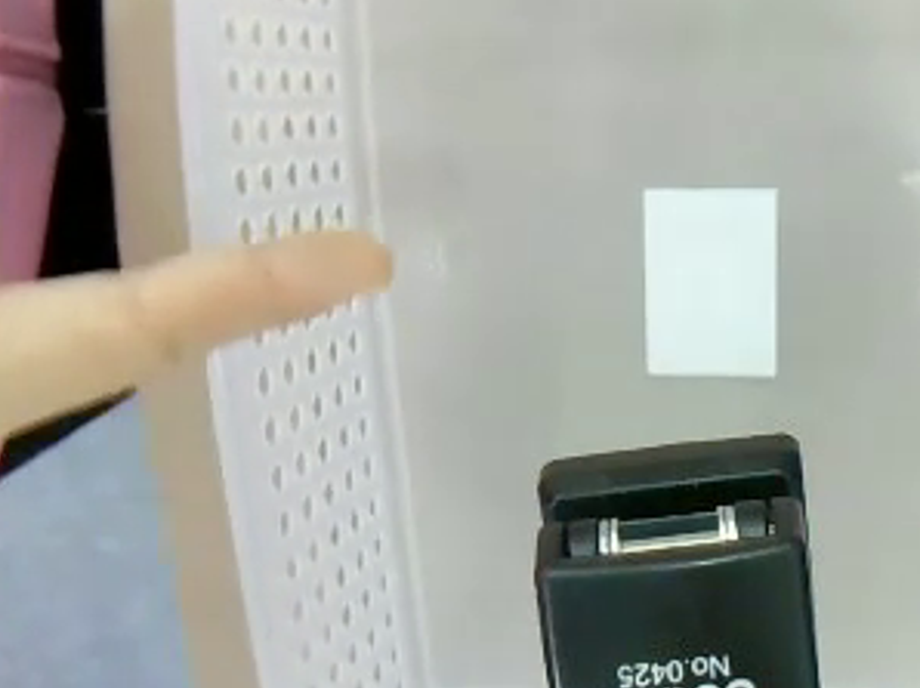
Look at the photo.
longest extent of the white sticker at (711, 285): 5 centimeters.
viewer distance to the white sticker at (711, 285): 30 centimeters.
the white sticker at (711, 285) aperture needed: 3 centimeters.
